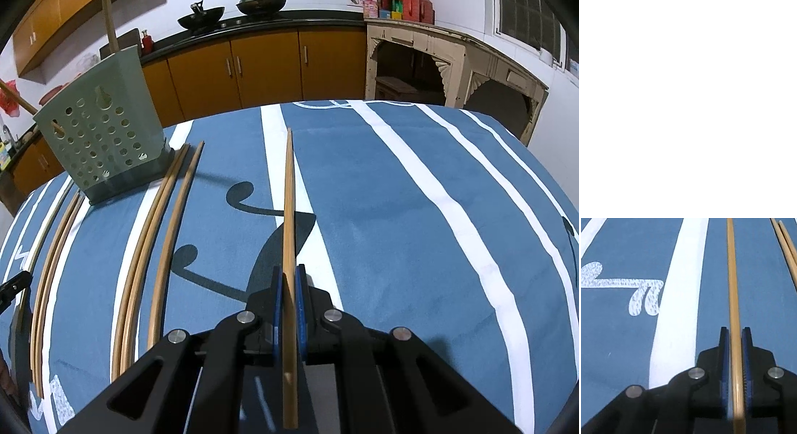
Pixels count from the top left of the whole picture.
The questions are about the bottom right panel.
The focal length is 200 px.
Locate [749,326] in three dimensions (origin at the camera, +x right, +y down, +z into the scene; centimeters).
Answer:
(4.2, 0.1, 13.7)

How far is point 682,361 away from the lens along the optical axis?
0.130 meters

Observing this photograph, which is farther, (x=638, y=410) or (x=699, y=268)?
(x=699, y=268)

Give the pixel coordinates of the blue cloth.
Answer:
(604, 228)

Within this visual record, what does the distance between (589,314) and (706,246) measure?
0.400 feet

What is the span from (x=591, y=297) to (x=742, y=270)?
0.437 ft

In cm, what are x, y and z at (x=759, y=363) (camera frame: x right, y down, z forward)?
(3.1, 1.8, 8.6)

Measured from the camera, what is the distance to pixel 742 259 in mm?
167

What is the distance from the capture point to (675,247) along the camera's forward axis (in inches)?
7.13

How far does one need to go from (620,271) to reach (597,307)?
40mm

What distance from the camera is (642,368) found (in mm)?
130

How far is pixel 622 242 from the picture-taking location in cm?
19.2

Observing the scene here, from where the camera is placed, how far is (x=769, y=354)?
0.091 meters

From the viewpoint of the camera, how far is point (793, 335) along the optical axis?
0.129 meters

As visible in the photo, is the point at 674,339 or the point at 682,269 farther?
the point at 682,269

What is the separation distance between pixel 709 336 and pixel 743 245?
9.9cm

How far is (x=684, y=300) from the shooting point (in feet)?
0.498

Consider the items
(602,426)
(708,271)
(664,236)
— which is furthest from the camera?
(664,236)
